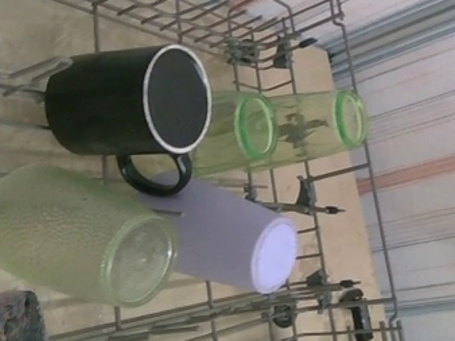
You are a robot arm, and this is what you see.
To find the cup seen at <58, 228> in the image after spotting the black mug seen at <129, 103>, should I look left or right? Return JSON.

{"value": "left"}

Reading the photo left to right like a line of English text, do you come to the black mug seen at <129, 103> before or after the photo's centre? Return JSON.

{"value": "before"}

